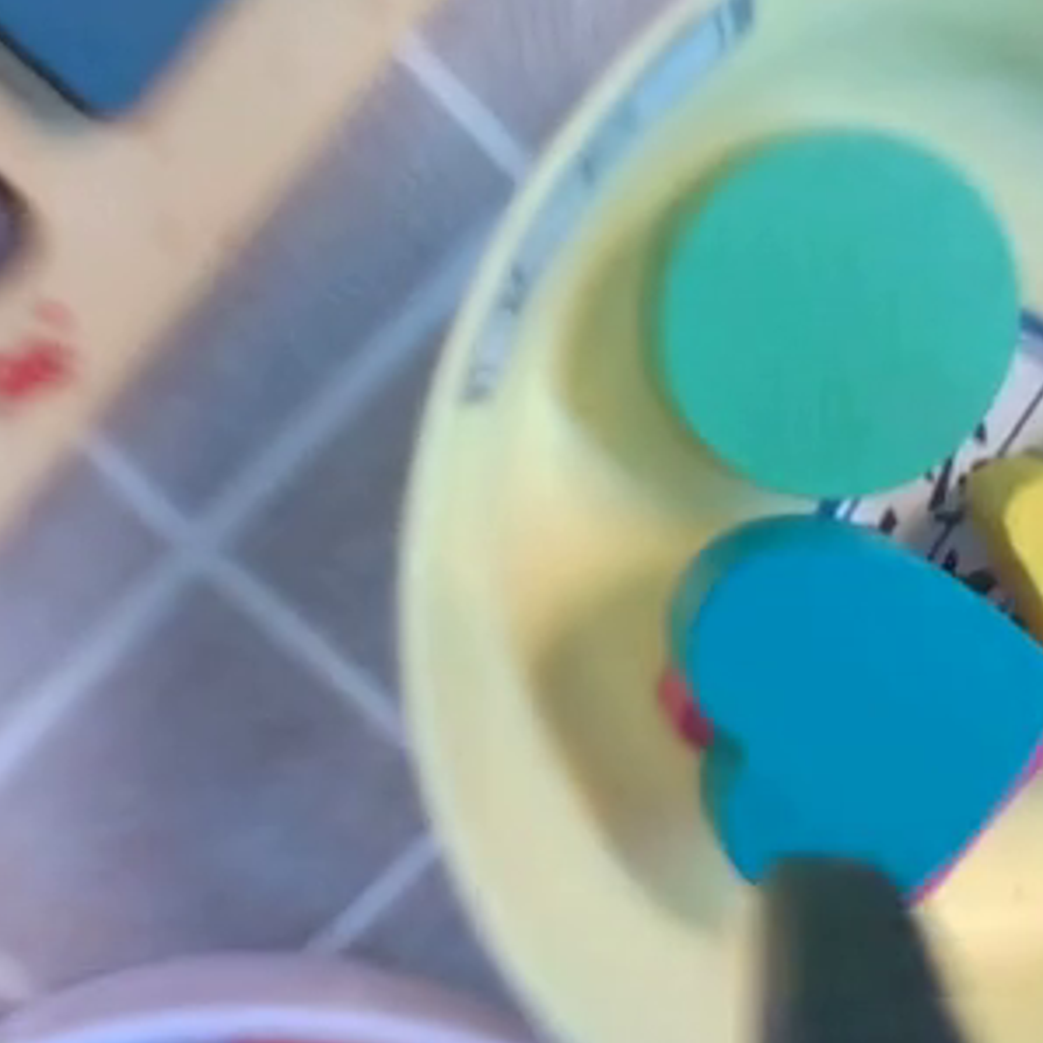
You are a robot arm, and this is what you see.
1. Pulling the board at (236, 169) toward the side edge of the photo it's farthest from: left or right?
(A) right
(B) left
(A)
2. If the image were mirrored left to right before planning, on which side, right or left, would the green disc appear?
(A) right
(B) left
(B)
